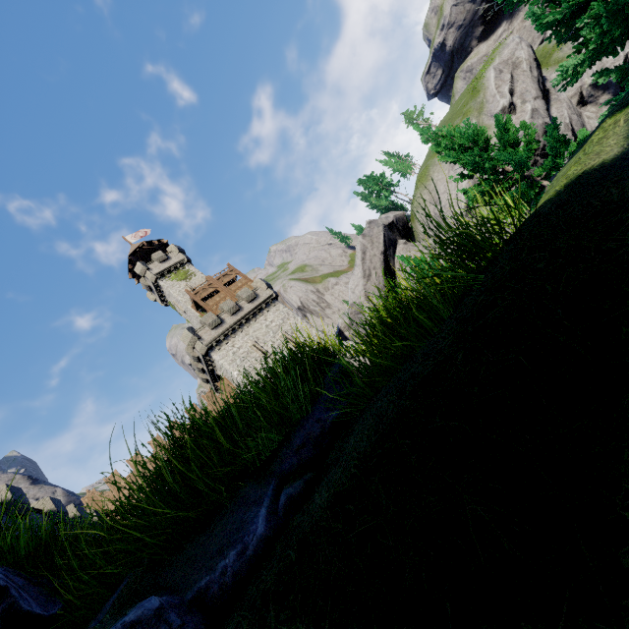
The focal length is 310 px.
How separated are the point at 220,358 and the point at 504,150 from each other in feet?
91.2

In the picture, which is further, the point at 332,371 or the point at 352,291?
the point at 352,291

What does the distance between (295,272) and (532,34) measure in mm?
65218

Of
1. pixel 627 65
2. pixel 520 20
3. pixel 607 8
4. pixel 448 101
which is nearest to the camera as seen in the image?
pixel 607 8

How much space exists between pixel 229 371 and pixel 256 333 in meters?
4.98

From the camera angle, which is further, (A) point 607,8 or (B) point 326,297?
(B) point 326,297

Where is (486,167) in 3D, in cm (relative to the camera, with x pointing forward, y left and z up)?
(1255, -688, 586)

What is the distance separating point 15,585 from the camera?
108 inches

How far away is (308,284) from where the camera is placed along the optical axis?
6825cm

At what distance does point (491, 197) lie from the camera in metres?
13.4

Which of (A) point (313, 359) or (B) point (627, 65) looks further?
(B) point (627, 65)

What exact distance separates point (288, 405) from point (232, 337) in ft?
104

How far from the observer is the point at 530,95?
34688 millimetres

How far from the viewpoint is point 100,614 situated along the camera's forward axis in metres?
2.69

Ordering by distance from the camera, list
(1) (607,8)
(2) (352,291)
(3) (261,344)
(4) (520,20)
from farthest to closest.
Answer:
(4) (520,20)
(2) (352,291)
(3) (261,344)
(1) (607,8)

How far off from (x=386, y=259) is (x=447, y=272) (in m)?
41.1

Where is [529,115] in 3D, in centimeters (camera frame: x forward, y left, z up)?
(3312, -2262, 2096)

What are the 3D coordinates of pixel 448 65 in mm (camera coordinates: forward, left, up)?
(70438, -30046, 55800)

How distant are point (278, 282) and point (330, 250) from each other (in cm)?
1537

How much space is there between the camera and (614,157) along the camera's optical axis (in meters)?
1.78

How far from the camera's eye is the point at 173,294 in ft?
133

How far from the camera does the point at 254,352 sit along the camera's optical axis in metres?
32.3

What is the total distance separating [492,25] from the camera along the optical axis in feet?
202
